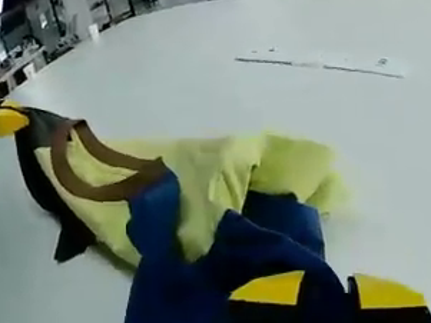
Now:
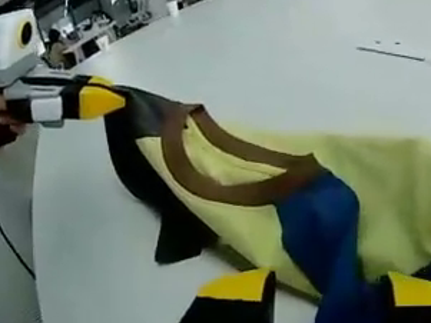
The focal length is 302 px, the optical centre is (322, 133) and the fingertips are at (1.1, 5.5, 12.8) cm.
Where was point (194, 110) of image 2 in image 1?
[77, 124]
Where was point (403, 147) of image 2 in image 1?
[220, 142]
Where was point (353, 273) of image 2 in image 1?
[175, 250]
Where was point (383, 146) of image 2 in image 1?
[209, 145]
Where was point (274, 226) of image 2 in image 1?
[124, 218]
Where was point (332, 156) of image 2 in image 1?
[176, 158]
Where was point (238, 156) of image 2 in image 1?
[107, 163]
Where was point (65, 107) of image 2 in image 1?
out of view
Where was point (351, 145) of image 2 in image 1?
[191, 146]
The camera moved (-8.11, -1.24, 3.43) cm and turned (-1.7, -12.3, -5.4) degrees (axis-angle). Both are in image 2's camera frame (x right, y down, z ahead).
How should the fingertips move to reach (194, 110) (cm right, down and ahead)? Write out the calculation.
Match in image 1: (77, 124)
Lens distortion: too large to triangulate
Estimated depth: about 24.3 cm
Right of the camera: about -11.1 cm
Down from the camera: about -2.0 cm
Offset = (right, down, depth) - fingertips = (-11.1, -2.0, 24.3) - (1.1, 5.5, 12.8) = (-12.2, -7.5, 11.5) cm
Between the fingers? no
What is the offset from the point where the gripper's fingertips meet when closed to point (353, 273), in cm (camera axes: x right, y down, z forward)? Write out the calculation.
Match in image 1: (175, 250)
Lens distortion: too large to triangulate
Estimated depth: about 14.6 cm
Right of the camera: about 1.6 cm
Down from the camera: about 7.4 cm
Offset = (right, down, depth) - fingertips = (1.6, 7.4, 14.6) - (1.1, 5.5, 12.8) = (0.5, 1.9, 1.8) cm
Between the fingers? no
